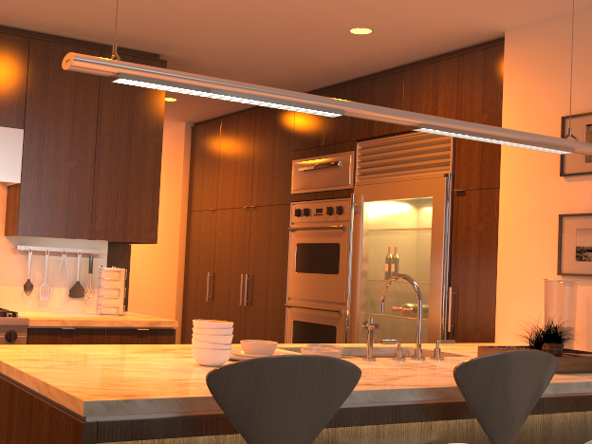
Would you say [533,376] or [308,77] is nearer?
[533,376]

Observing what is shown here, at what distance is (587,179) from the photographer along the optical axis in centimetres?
411

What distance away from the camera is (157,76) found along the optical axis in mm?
2689

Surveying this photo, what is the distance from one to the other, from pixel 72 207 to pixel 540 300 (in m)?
2.70

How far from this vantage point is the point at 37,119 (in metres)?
4.89

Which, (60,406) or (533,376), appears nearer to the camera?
(60,406)

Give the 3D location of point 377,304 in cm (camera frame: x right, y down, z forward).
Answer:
(52, 53, 543)

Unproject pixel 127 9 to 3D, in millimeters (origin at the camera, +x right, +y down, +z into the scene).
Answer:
(-899, -1132, 4451)

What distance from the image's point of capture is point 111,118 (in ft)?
16.9

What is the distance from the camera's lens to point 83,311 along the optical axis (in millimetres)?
5330

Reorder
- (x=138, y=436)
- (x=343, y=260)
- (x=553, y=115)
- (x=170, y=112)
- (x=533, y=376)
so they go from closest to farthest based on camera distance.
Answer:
(x=138, y=436), (x=533, y=376), (x=553, y=115), (x=343, y=260), (x=170, y=112)

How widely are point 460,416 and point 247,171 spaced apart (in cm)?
455

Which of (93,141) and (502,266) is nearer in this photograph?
(502,266)

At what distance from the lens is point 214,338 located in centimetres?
275

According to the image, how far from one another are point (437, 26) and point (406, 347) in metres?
1.76

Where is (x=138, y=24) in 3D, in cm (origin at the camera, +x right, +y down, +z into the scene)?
(-89, -112, 471)

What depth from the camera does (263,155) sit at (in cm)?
676

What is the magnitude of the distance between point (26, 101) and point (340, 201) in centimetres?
219

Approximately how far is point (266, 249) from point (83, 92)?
2.15 metres

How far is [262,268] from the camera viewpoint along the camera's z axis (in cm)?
665

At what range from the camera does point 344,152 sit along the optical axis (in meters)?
5.82

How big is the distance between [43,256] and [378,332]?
2172 millimetres

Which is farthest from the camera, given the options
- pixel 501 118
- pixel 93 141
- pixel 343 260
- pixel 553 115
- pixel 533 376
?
pixel 343 260
